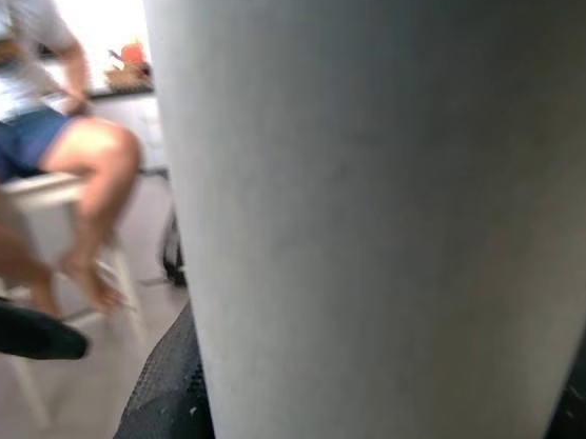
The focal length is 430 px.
Estimate the camera's range to the spot at (247, 259). (in cm)

5.1 centimetres

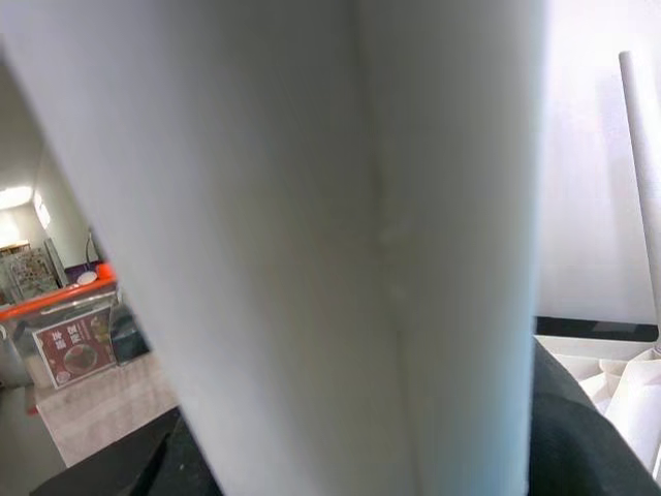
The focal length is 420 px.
Estimate the camera's range to the spot at (244, 471). (in cm)

6.1 centimetres

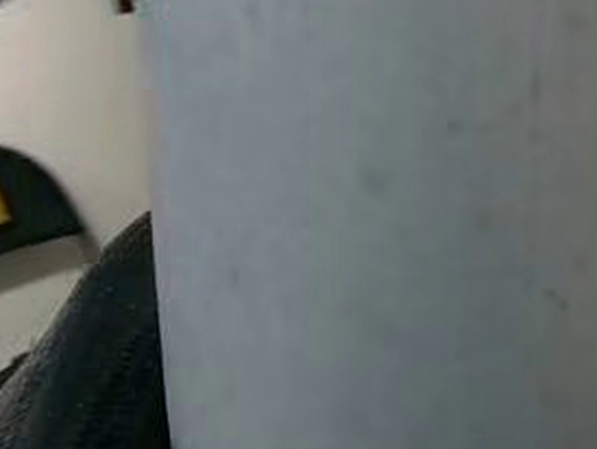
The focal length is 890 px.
Estimate the camera's range to the spot at (83, 288). (in cm)

7.5 centimetres

